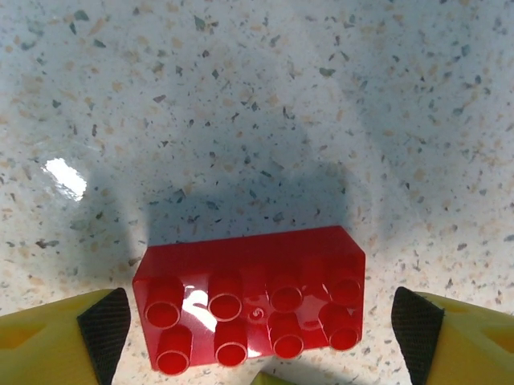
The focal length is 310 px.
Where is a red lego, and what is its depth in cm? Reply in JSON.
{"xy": [252, 297], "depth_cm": 8.7}
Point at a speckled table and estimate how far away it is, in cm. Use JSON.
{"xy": [240, 96], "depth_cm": 8.7}
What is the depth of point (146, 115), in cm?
8.6
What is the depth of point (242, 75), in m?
0.09
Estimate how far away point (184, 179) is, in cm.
9.2
